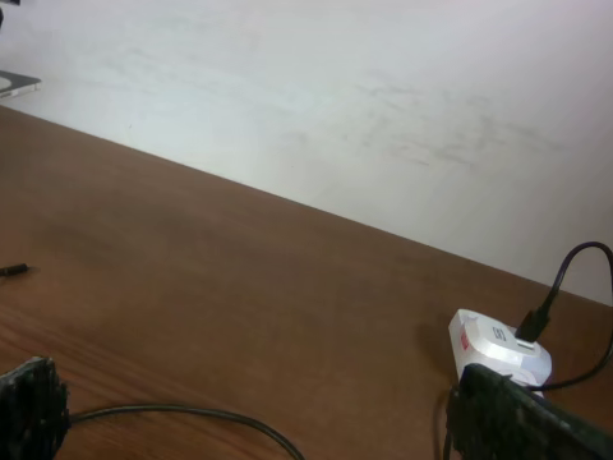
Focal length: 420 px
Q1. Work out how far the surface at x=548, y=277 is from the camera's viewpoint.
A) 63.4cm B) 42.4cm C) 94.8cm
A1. A

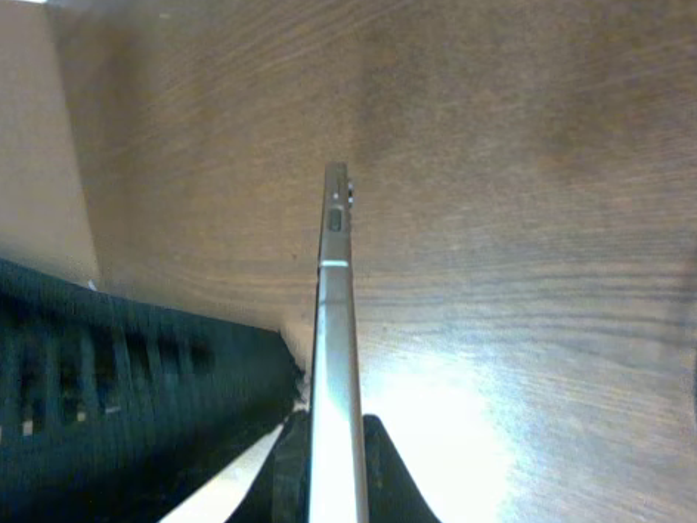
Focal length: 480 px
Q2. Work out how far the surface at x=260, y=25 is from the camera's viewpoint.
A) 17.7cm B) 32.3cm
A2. B

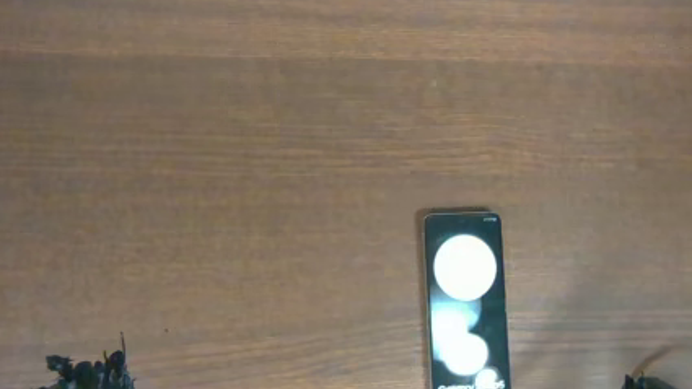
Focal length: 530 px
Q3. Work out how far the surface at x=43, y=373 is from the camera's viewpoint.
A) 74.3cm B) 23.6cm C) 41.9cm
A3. C

